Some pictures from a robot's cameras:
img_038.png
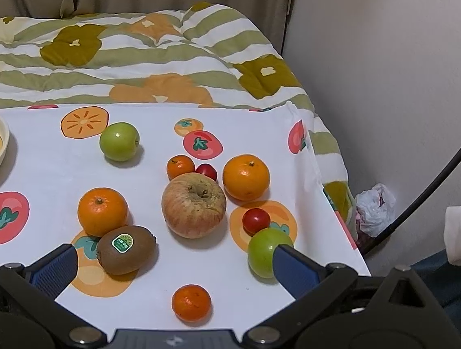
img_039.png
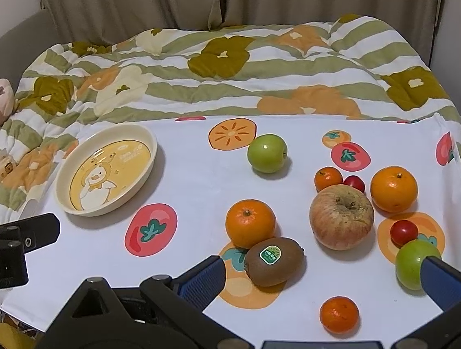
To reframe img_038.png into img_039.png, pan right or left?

left

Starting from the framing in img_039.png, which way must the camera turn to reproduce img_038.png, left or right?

right

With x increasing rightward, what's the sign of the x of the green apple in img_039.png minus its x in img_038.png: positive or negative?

positive

